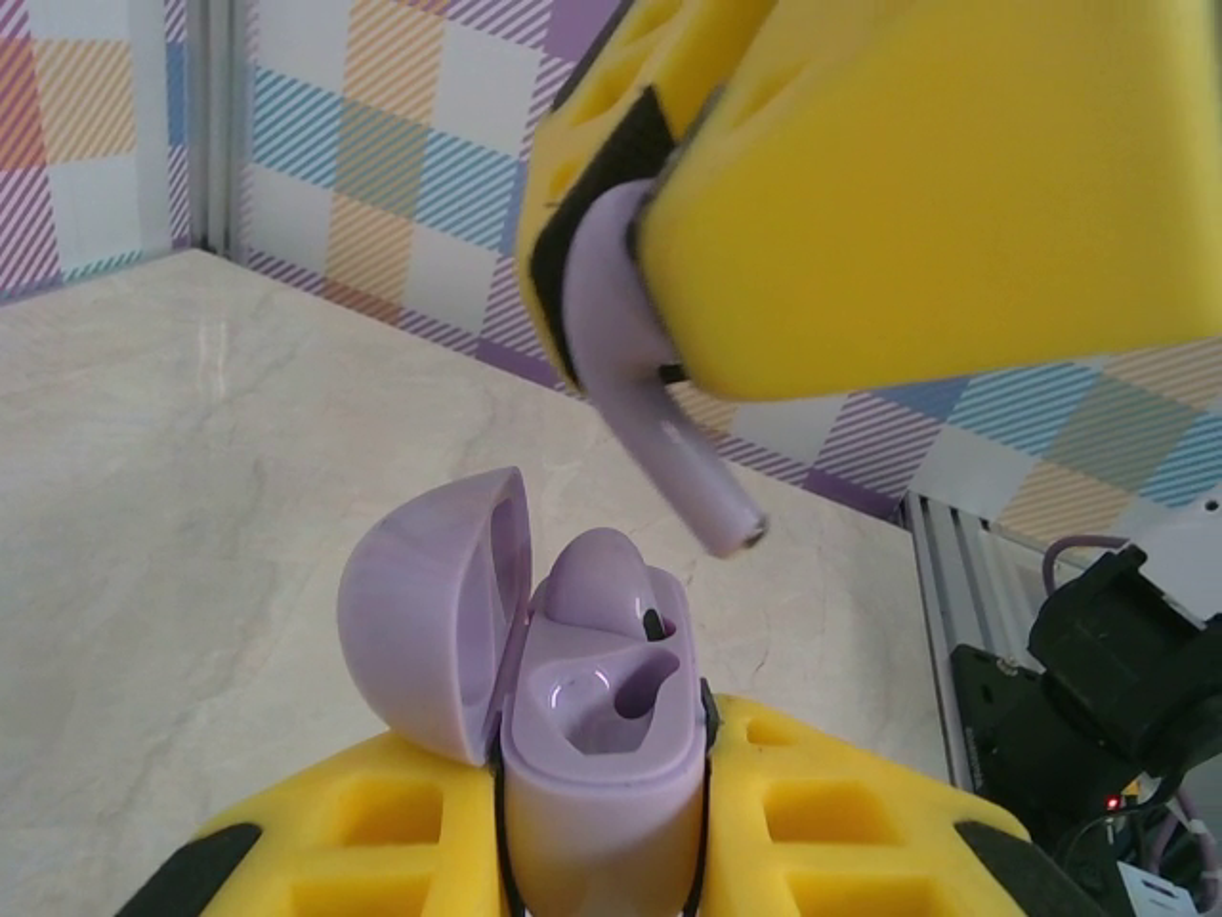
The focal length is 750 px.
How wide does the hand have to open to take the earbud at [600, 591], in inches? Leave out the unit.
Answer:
0.5
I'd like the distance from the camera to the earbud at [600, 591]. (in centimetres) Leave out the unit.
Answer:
8.8
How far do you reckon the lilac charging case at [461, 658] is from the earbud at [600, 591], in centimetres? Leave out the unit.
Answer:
2.2
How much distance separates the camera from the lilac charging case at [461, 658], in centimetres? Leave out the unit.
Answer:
7.1
